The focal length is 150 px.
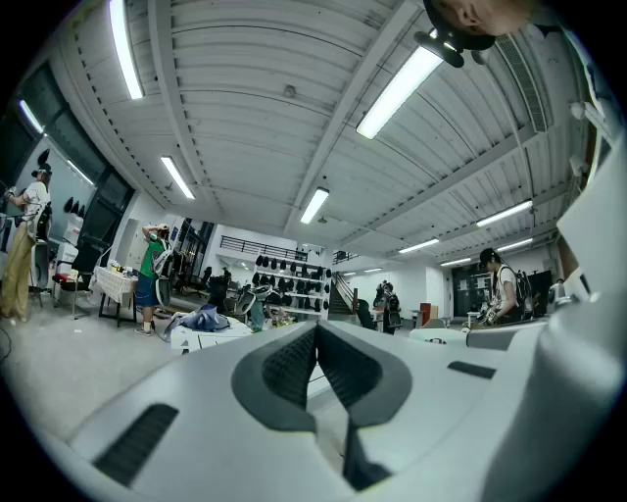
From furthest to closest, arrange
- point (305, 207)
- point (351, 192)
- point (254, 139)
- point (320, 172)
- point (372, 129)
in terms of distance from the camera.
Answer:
point (305, 207), point (351, 192), point (320, 172), point (254, 139), point (372, 129)

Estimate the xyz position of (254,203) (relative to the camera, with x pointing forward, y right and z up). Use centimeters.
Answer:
(299.1, -128.5, 100.7)

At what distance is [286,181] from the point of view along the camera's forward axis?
230.4 centimetres

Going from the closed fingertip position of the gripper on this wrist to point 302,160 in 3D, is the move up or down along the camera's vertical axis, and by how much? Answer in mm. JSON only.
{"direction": "up", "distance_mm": 1290}

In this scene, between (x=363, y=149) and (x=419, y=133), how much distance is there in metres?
0.681

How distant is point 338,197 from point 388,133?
1.380m

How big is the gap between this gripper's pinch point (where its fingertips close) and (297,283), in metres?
3.407

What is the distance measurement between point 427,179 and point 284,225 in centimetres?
331.1

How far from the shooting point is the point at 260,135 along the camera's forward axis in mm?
1496

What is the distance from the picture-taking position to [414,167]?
1634mm

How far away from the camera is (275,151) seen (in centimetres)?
172.9

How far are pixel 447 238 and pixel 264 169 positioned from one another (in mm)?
4349

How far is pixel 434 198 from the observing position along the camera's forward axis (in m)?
1.904

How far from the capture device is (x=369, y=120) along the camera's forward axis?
974 millimetres

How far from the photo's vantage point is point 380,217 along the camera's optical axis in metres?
2.988

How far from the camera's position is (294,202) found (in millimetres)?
2858

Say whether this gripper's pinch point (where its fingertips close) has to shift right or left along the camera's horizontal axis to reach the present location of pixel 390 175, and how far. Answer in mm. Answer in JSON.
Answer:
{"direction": "right", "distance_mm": 1092}

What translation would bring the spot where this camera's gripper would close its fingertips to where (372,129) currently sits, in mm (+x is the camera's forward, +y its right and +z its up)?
(931, 506, 1109)

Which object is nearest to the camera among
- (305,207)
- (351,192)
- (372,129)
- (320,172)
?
(372,129)

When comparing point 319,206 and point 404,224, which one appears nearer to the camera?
point 319,206

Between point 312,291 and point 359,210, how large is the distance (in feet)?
7.157

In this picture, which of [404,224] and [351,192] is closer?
[351,192]

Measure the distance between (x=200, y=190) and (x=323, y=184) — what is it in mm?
2539

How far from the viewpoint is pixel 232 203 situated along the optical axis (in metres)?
3.052

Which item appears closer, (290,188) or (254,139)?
(254,139)

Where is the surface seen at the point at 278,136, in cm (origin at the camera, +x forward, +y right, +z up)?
(151.6, -42.6, 137.3)

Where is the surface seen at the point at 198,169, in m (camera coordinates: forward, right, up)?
(1.902, -1.904, 1.338)
